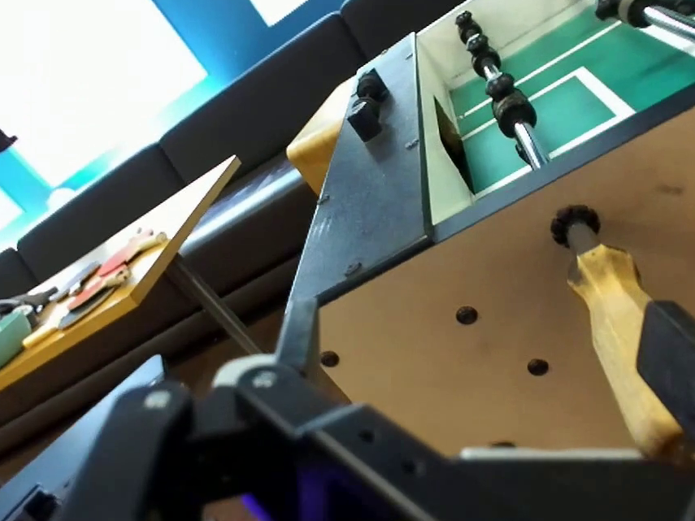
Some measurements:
Input: Judging by depth only, is point x=581, y=202 nearer to the viewer than the pale tan wooden handle at x=614, y=317?
Output: nope
Input: Camera-wise, point x=544, y=178 or point x=249, y=224, which is closer?
Output: point x=544, y=178
Input: Say how far point x=682, y=302 is from the pale tan wooden handle at x=614, y=317. Report lengths in millimeters.
Output: 155 mm
Input: Point x=357, y=11 is how far from the camera in millimeters?
Output: 2922 mm
Input: the camera and point x=102, y=207 less than 2000 mm apart?
Output: nope
Input: Distance of point x=682, y=302 from camera < 800 mm?
Output: yep
